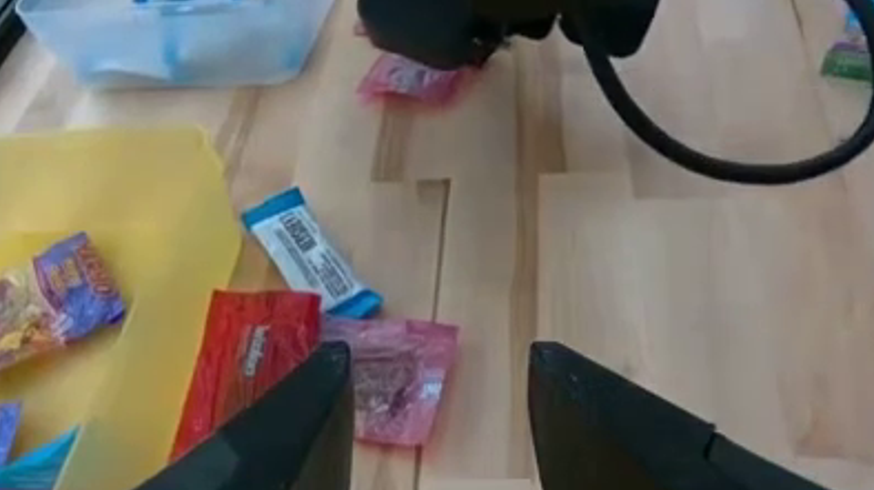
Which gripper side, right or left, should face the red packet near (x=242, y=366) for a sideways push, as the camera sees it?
Left

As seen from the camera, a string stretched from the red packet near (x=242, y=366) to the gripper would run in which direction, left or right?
Right

